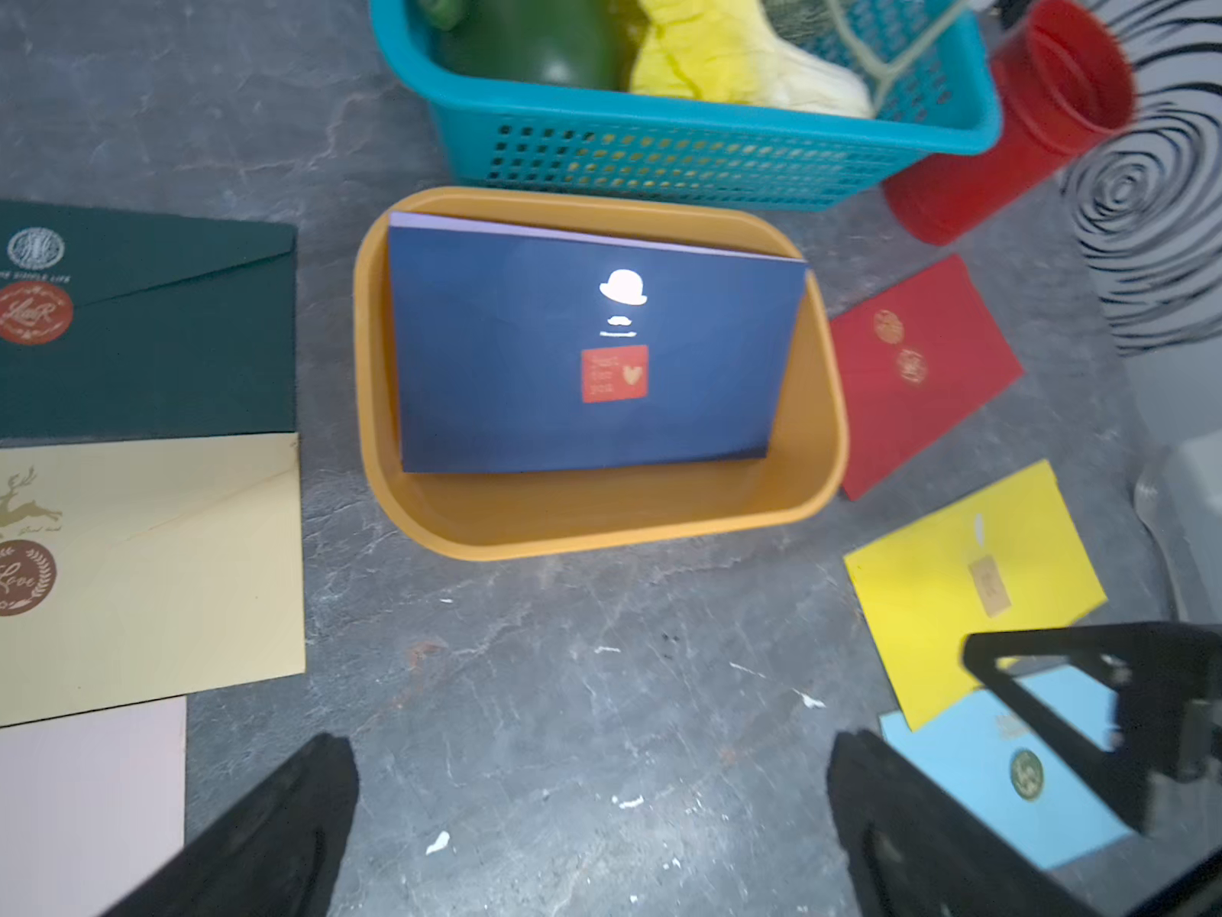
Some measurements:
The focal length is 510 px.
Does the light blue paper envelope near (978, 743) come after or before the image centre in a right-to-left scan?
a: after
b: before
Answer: b
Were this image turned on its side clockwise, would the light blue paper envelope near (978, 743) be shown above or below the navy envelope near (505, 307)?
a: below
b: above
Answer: a
